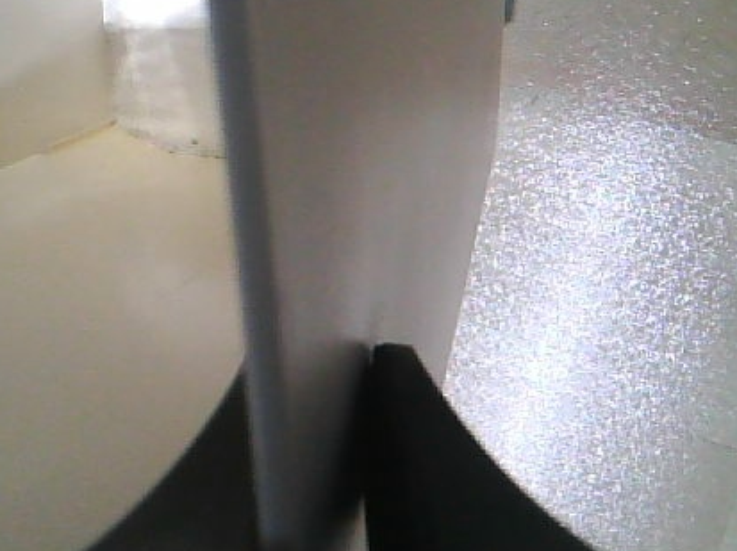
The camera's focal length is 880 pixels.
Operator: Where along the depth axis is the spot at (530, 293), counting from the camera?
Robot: The picture puts the spot at (530, 293) at a depth of 77.2 cm.
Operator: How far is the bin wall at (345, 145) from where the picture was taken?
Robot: The depth of the bin wall at (345, 145) is 8.7 cm.
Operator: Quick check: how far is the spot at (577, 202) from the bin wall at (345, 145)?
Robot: Taking depth into account, the spot at (577, 202) and the bin wall at (345, 145) are 68.8 cm apart.
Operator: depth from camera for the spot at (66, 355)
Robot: The z-distance from the camera to the spot at (66, 355) is 28.6 cm.
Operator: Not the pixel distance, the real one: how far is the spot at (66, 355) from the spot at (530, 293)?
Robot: As the crow flies, the spot at (66, 355) to the spot at (530, 293) is 54.1 cm.
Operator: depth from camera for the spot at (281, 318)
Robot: In camera coordinates, the spot at (281, 318) has a depth of 7.6 cm.
